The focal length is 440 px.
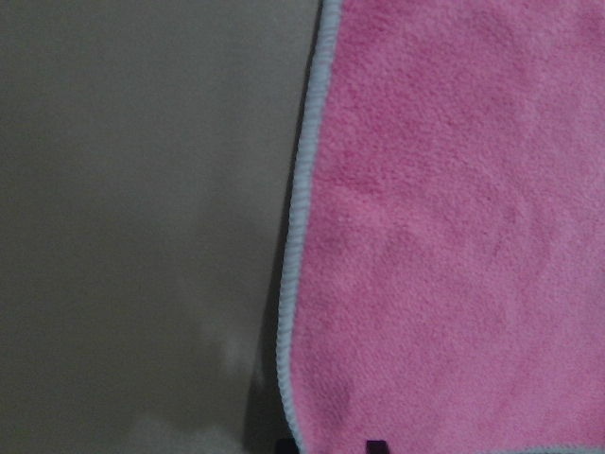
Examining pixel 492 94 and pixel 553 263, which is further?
pixel 553 263

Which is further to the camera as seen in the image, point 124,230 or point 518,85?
point 518,85

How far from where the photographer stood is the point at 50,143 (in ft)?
0.384

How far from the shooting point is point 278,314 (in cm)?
15.3

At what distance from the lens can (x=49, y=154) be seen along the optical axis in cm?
11.7

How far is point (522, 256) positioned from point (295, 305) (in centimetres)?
11.2

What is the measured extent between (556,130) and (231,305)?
0.533ft

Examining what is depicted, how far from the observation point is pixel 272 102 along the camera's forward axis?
0.464 feet

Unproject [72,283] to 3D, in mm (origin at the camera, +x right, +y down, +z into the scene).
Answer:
(-65, 15, 124)

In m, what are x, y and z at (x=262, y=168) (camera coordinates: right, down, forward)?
(-0.013, -0.020, 0.143)

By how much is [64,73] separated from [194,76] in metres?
0.034

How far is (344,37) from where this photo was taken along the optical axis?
14.6 cm

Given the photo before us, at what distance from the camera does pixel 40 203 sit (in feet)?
0.387

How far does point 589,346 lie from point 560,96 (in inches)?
5.18

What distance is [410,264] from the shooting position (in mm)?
171

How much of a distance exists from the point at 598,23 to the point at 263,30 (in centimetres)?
16.4

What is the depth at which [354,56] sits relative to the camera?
0.148m

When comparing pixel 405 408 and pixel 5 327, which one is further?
pixel 405 408

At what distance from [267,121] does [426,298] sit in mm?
95

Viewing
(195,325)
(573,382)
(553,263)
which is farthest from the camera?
(573,382)

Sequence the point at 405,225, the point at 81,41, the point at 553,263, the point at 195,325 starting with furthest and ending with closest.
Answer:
the point at 553,263 > the point at 405,225 > the point at 195,325 > the point at 81,41

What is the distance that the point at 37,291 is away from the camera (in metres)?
0.121

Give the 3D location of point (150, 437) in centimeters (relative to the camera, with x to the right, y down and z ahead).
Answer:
(-4.8, 6.6, 14.0)
